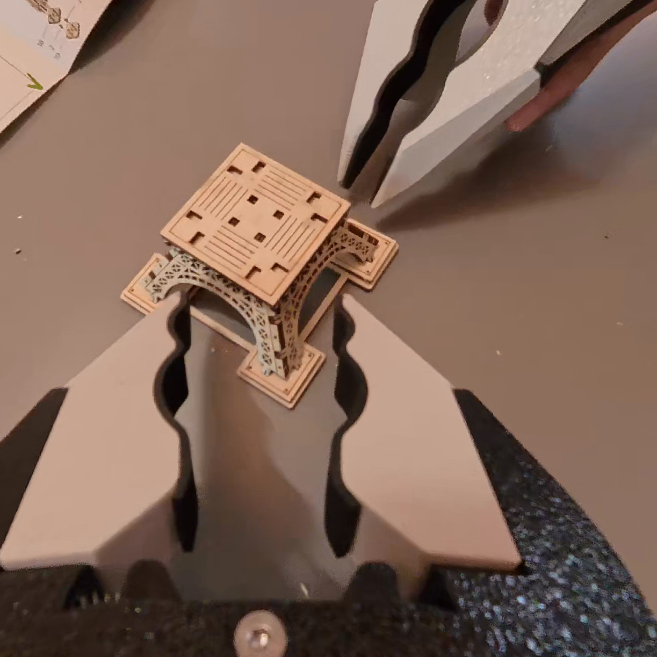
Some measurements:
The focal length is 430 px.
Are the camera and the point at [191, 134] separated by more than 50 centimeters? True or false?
false

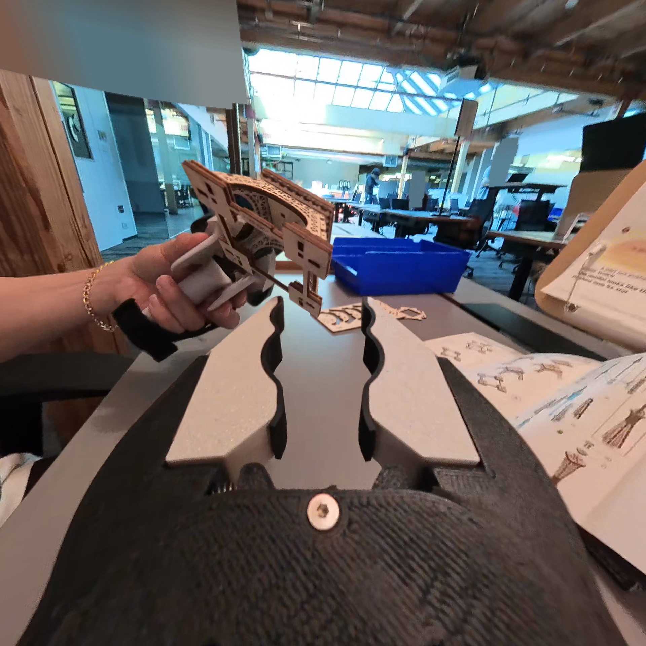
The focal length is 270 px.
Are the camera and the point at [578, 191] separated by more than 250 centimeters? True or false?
false

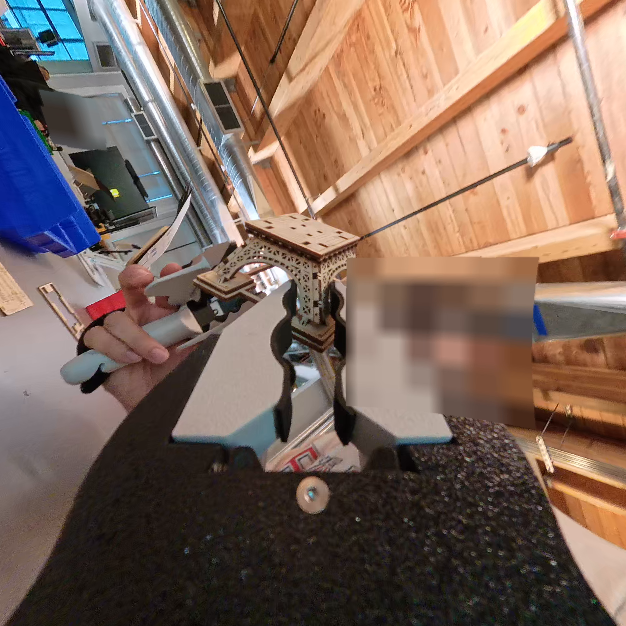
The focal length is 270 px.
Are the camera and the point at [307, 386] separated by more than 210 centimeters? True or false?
true

